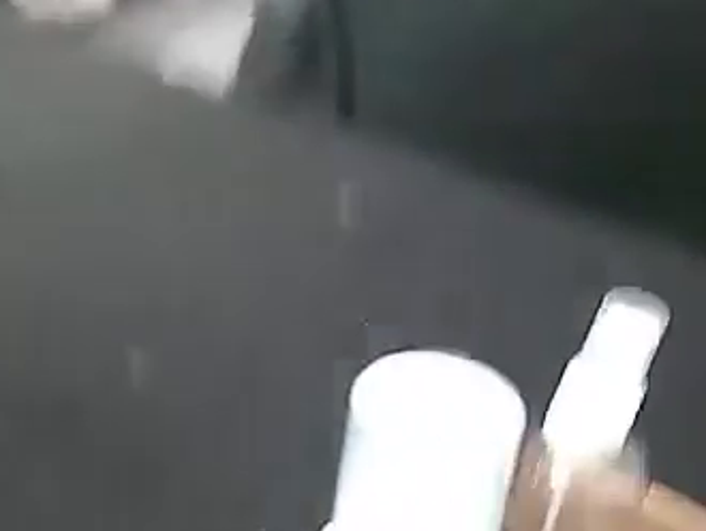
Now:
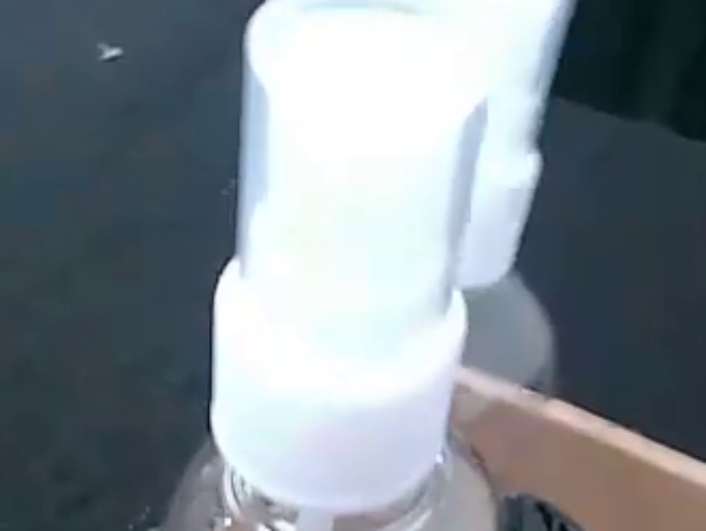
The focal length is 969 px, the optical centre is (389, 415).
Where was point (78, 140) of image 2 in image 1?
[308, 217]
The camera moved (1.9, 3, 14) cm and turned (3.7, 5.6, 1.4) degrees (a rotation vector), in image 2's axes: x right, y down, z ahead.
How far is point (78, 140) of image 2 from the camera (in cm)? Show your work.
Match in image 1: (308, 217)
Lens distortion: small
Corrected for the turn = (308, 217) rotated by (-3.7, -5.6, -1.4) degrees = (209, 282)
Shift in y = 282 - 140 = 142 px
Pixels from centre = 282 - 415 = -133 px
Depth = (focal length * move down - pixels from centre * move ahead) / shift = (969 * 3 - (-133) * 14) / 142 = (2907 - (-1862)) / 142 = 4769 / 142 = 33.6 cm
